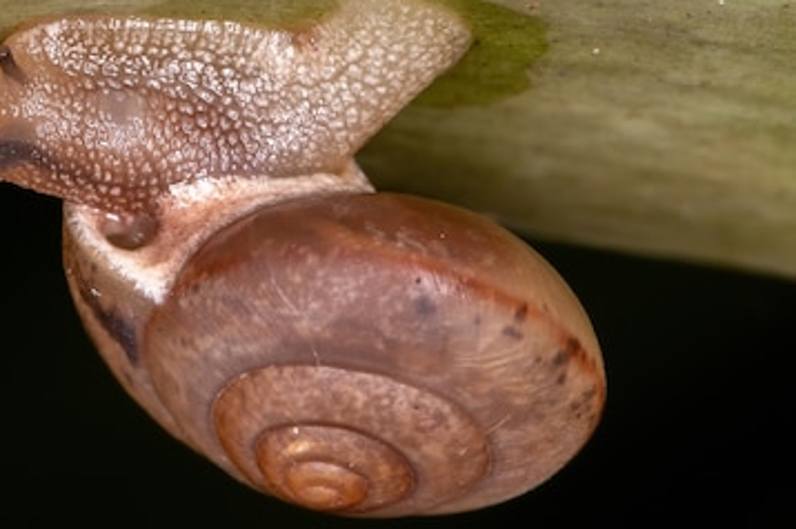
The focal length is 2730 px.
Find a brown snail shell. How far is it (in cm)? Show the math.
Position in the image: (356, 352)
Opposite edges: (81, 307), (601, 392)
Apparent size = sqrt((601 - 81)^2 + (392 - 307)^2) = 527 px
Physical size: about 1.4 cm
Depth = focal length * physical size / apparent size = 2730 * 1.4 / 527 = 7.3 cm
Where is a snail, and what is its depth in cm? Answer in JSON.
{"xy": [276, 250], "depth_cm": 7.2}
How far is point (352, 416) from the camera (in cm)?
7.3
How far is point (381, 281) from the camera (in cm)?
7.0
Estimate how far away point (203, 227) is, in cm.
7.7
